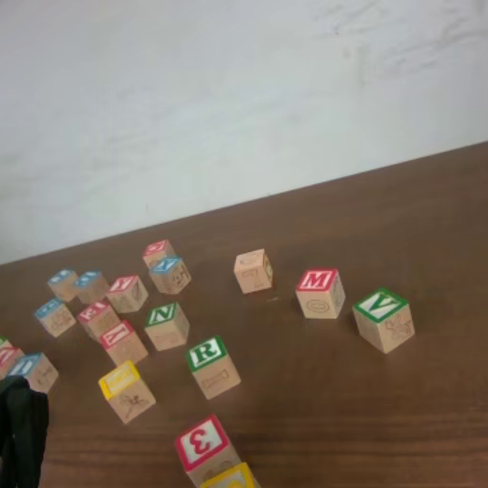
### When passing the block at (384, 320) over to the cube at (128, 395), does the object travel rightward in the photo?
no

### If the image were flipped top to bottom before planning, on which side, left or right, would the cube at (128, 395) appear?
left

